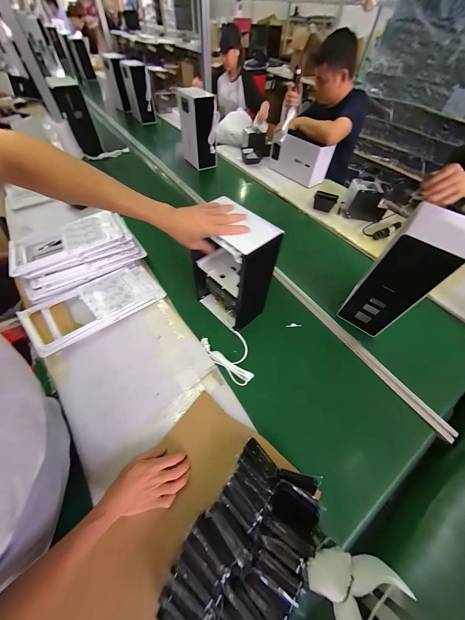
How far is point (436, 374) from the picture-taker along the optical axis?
2.618ft

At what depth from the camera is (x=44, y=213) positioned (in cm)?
105.7

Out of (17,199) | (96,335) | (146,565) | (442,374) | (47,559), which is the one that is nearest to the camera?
(47,559)

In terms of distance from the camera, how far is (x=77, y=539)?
343 millimetres

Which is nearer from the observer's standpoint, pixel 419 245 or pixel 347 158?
pixel 419 245

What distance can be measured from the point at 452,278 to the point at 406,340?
11.02 inches

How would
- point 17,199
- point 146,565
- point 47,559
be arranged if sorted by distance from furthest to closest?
point 17,199 > point 146,565 > point 47,559

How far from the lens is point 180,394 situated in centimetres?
59.4

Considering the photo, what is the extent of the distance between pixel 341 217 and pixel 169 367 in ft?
3.684

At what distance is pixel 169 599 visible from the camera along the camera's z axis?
0.363m

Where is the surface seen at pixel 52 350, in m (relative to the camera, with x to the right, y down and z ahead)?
(-0.514, 0.114, 0.608)

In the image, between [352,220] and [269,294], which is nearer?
[269,294]

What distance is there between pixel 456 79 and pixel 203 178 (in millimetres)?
2106

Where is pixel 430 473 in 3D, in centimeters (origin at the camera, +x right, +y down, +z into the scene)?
(51.3, 42.3, 55.2)

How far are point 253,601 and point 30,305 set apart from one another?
0.907m

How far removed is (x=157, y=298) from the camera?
0.777 metres

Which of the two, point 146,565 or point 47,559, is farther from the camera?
point 146,565

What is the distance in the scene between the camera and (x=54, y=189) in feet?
1.133

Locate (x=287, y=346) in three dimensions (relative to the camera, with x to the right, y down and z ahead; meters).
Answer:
(0.188, 0.123, 0.728)

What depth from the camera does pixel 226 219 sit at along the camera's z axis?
0.483m

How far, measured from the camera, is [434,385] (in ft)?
2.581

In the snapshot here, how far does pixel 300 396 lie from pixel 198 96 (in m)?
1.622

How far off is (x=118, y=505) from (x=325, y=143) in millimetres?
1718
